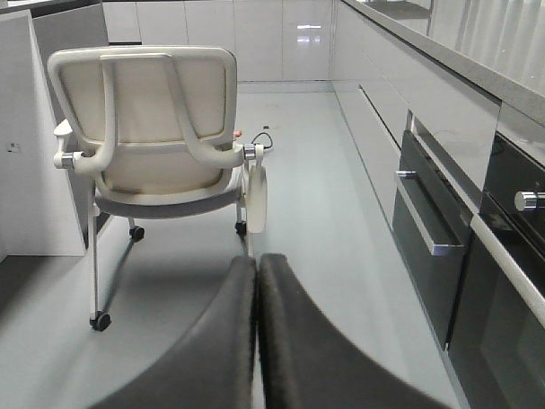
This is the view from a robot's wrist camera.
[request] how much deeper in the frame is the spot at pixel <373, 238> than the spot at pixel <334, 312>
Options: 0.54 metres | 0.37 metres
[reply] 0.37 metres
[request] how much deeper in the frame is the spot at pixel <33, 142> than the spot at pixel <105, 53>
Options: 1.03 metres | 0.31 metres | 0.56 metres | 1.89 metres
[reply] 0.56 metres
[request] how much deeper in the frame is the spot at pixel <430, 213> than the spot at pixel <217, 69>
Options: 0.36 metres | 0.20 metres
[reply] 0.20 metres
